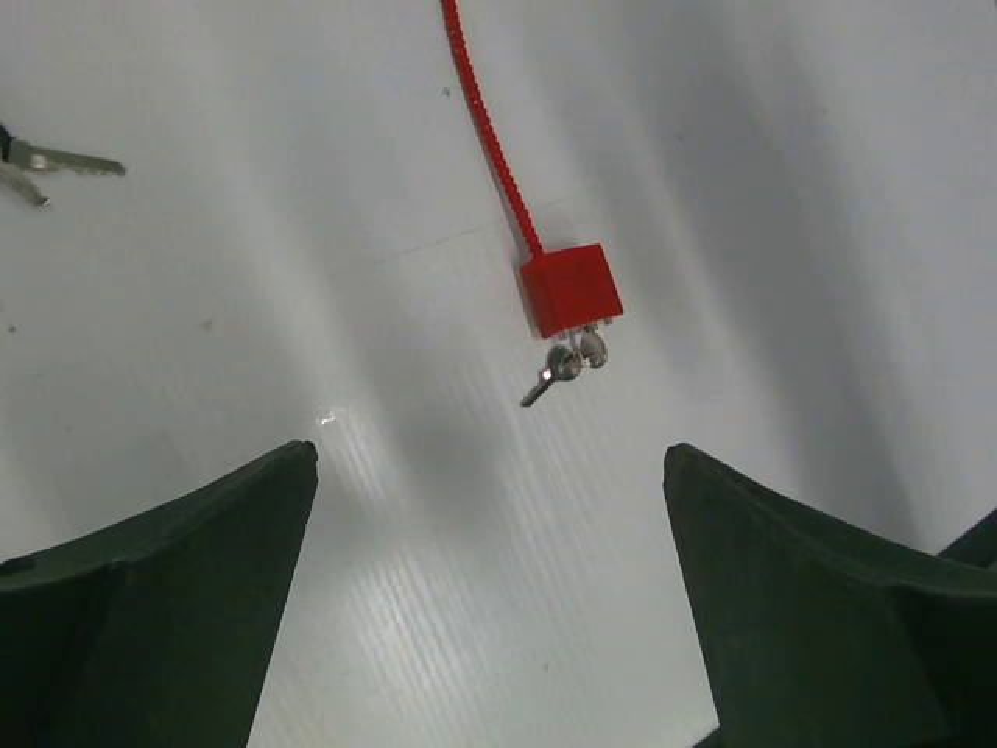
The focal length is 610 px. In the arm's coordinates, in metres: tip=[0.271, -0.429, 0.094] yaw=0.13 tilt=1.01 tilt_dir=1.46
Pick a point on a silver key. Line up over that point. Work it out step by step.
Silver key: at (28, 156)
Going straight down, the gripper lands at: (410, 450)
Error right in the picture ~ -0.124 m
Error up in the picture ~ 0.093 m
Picture right, in the arm's axes = (cos(yaw), sin(yaw)) = (cos(0.13), sin(0.13)) = (0.992, 0.130)
Picture up, in the arm's axes = (-sin(yaw), cos(yaw)) = (-0.130, 0.992)
Move = error right * picture right + error up * picture up = -0.124 * (0.992, 0.130) + 0.093 * (-0.130, 0.992) = (-0.135, 0.076) m
Goal = tip + move = (0.271, -0.429) + (-0.135, 0.076) = (0.136, -0.353) m
Length of the move = sqrt((-0.135)**2 + 0.076**2) = 0.155 m
Lined up to begin with (within 0.02 m)? 0.155 >= 0.02, so no
